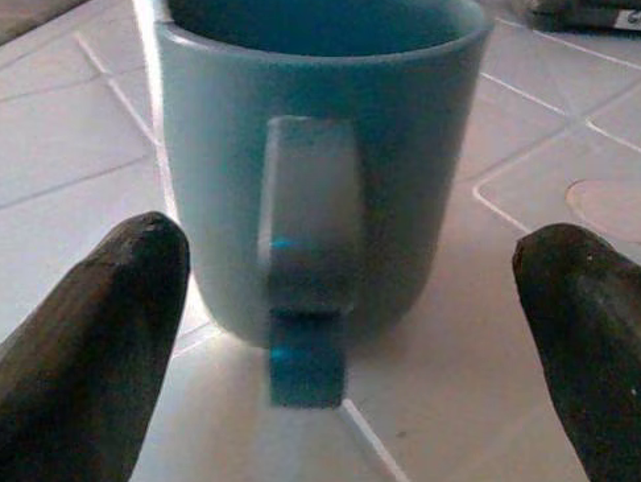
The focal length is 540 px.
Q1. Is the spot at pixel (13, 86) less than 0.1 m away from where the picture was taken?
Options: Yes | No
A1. No

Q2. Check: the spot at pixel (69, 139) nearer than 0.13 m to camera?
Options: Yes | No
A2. No

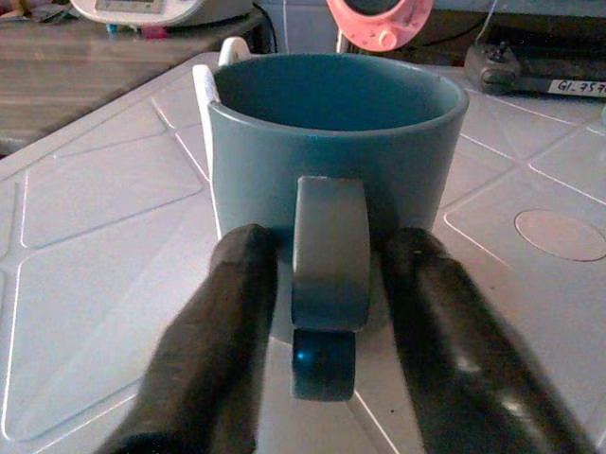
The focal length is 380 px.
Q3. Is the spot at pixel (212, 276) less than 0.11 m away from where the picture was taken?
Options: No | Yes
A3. Yes

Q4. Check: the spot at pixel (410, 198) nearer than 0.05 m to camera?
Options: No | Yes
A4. No

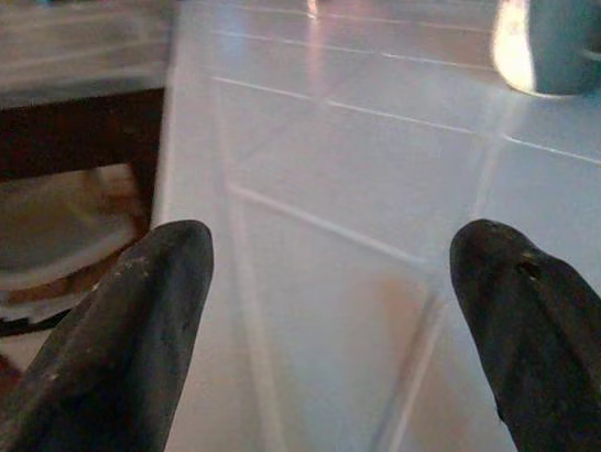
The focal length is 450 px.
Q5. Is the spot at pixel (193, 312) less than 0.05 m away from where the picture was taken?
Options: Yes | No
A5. No

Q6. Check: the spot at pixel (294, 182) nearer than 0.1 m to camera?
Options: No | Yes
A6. No

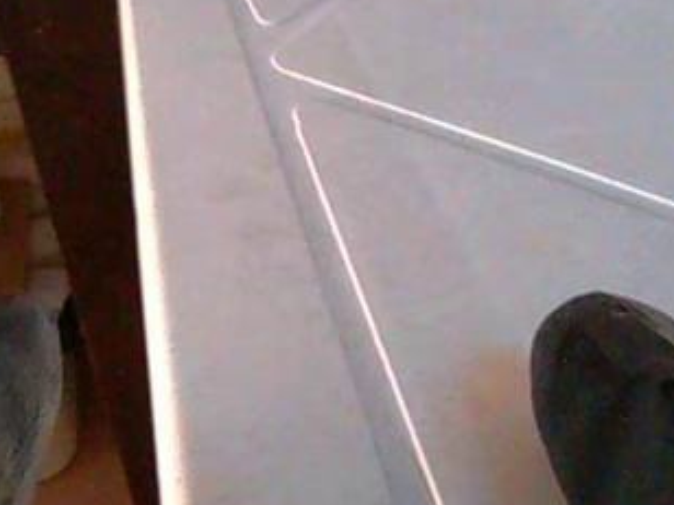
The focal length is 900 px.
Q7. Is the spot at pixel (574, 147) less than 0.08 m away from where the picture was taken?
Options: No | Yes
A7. No

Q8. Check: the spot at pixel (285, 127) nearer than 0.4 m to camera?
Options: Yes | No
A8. Yes

